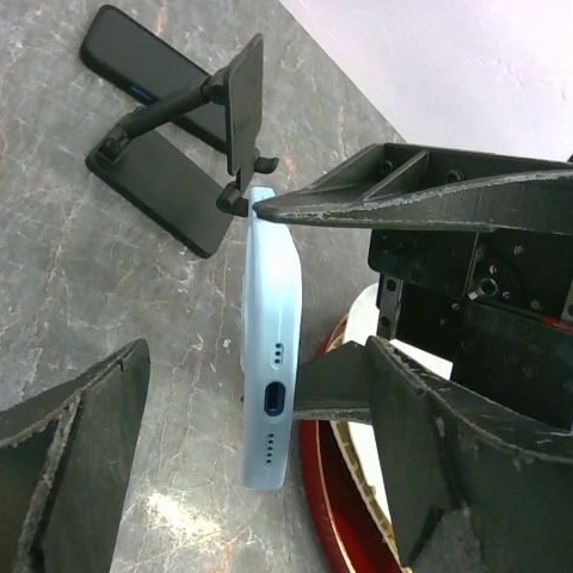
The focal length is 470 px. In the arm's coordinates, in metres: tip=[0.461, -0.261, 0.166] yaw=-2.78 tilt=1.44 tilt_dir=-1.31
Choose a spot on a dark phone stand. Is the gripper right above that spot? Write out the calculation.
Dark phone stand: at (234, 88)
Where the gripper would land: (97, 437)
Error right in the picture ≈ 0.007 m
Error up in the picture ≈ 0.169 m
Picture right, in the arm's axes = (cos(yaw), sin(yaw)) = (cos(-2.78), sin(-2.78)) = (-0.935, -0.354)
Picture up, in the arm's axes = (-sin(yaw), cos(yaw)) = (0.354, -0.935)
Move = error right × picture right + error up × picture up = 0.007 × (-0.935, -0.354) + 0.169 × (0.354, -0.935) = (0.053, -0.160) m
Goal = tip + move = (0.461, -0.261) + (0.053, -0.160) = (0.514, -0.421) m
Distance to move = √(0.053² + (-0.160)²) = 0.169 m
Lined up (within 0.02 m)? 0.169 ≥ 0.02, so no
